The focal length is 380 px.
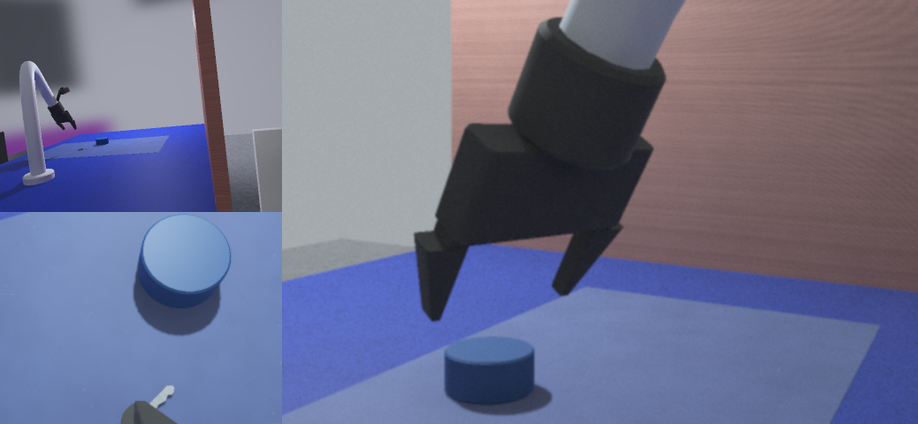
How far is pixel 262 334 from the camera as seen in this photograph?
0.299 meters

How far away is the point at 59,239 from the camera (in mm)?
308

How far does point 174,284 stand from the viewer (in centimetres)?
27.1

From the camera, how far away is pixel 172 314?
0.974ft

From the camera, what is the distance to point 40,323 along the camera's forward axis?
283 millimetres
